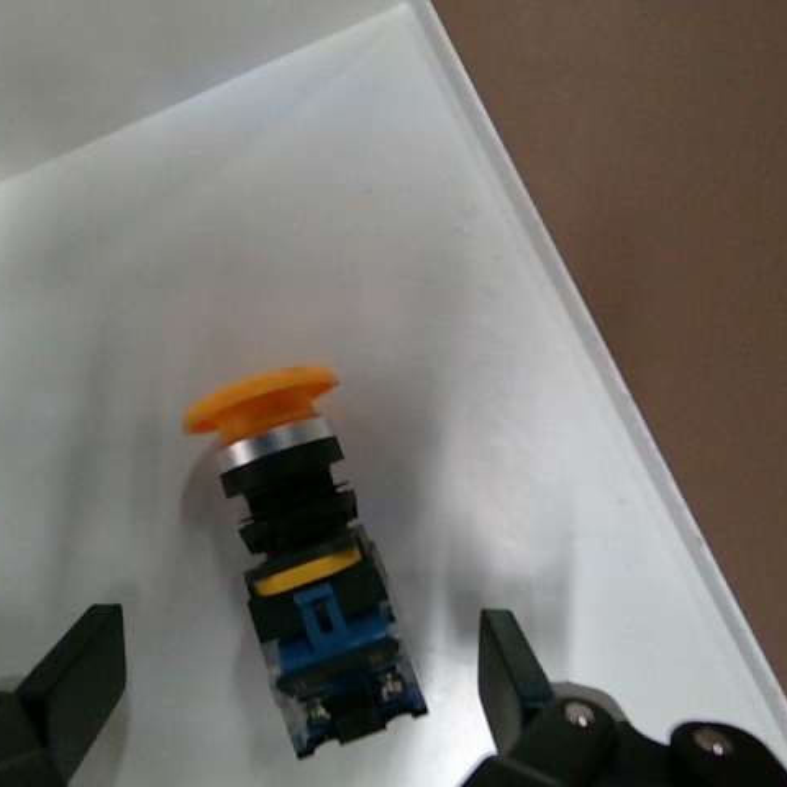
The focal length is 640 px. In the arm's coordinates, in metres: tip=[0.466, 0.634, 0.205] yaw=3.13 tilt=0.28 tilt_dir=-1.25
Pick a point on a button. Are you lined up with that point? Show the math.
Button: at (297, 558)
Going straight down, the gripper lands at: (308, 626)
Error right in the image ~ 0.004 m
Error up in the image ~ 0.022 m
Image right, in the arm's axes = (cos(yaw), sin(yaw)) = (cos(3.13), sin(3.13)) = (-1.000, 0.012)
Image up, in the arm's axes = (-sin(yaw), cos(yaw)) = (-0.012, -1.000)
Move = error right * image right + error up * image up = 0.004 * (-1.000, 0.012) + 0.022 * (-0.012, -1.000) = (-0.004, -0.022) m
Target = tip + move = (0.466, 0.634) + (-0.004, -0.022) = (0.462, 0.612) m
Distance to move = sqrt((-0.004)**2 + (-0.022)**2) = 0.022 m
Lined up (within 0.02 m)? 0.022 >= 0.02, so no
